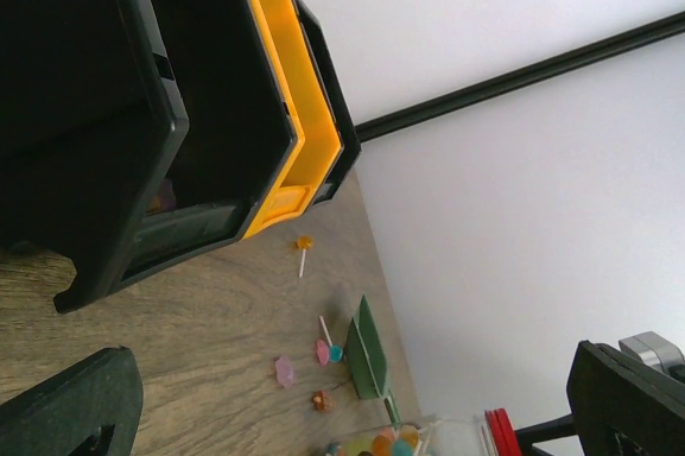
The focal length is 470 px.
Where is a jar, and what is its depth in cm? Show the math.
Location: (432, 449)
Opposite edges: (327, 447), (518, 447)
Apparent size = 518 - 327 = 191 px
Physical size ≈ 12.8 cm
Distance from the camera = focal length · physical size / apparent size = 470 · 12.8 / 191 = 31.5 cm
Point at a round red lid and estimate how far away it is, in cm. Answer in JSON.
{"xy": [506, 442], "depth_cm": 28.7}
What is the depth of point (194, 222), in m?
0.182
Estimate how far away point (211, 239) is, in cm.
21.2
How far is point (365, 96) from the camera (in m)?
0.845
